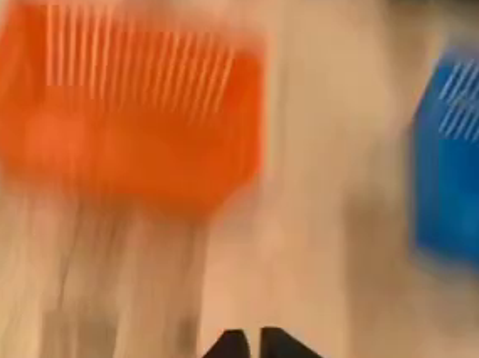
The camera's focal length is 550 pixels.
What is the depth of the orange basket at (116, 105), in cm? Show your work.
True size ~ 11.5 cm
Edges: (102, 195), (139, 10)
Size in pixels = sqrt((139 - 102)**2 + (195 - 10)**2) = 189 px
Distance = focal length * true size / size in pixels = 550 * 11.5 / 189 = 33.5 cm
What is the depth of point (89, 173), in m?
0.30
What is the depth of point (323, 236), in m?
0.35
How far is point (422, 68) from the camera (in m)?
0.45
